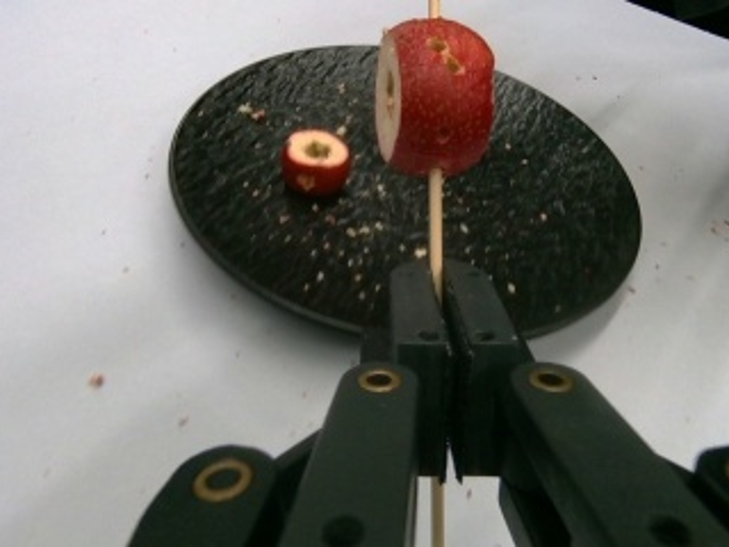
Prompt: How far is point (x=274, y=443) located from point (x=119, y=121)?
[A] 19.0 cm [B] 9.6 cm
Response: A

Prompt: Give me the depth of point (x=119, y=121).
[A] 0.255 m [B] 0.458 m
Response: A

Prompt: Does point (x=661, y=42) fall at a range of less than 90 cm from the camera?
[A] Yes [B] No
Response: A

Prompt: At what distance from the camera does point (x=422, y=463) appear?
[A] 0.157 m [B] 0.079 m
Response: B

